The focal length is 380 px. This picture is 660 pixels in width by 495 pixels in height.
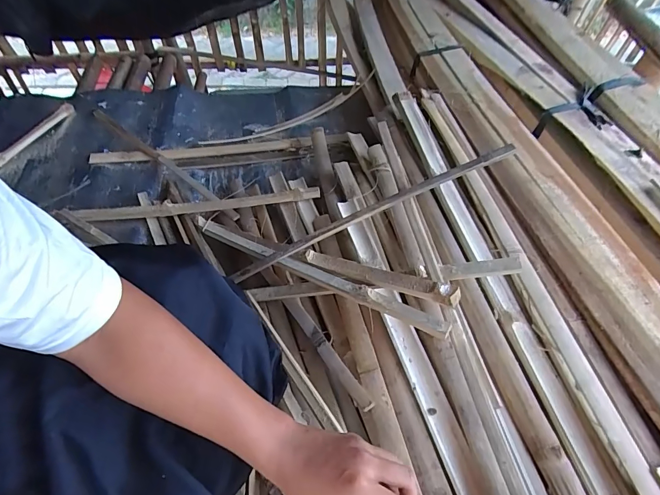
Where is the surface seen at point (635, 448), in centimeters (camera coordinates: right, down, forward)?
(31.2, 20.7, 40.9)

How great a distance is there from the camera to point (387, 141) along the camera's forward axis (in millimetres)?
625

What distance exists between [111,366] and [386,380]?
12.60 inches

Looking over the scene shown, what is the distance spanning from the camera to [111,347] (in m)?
0.311

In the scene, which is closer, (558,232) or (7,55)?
(558,232)

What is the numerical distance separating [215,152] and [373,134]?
0.385 m

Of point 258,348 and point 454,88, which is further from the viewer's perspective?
point 454,88

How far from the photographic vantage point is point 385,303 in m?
0.491

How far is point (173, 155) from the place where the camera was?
0.881 meters

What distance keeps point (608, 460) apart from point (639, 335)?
15.1 cm

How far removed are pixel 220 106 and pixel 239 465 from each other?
0.961m

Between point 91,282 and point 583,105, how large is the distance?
95.6cm

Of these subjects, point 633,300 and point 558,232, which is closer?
point 633,300

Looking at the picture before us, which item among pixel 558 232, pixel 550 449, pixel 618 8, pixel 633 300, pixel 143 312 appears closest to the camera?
pixel 143 312

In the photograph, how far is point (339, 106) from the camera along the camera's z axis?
1061 millimetres

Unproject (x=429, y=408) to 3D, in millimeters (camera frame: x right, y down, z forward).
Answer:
(116, 191, 457)

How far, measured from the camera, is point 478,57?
1017 mm

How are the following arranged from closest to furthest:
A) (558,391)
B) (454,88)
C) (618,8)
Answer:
1. (558,391)
2. (454,88)
3. (618,8)

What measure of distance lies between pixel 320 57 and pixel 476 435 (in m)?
1.973

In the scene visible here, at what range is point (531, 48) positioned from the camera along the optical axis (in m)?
1.045

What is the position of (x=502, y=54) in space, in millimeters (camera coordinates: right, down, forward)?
(449, -505, 1036)

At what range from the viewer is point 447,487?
1.327ft

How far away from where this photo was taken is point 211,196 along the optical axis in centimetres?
76.9
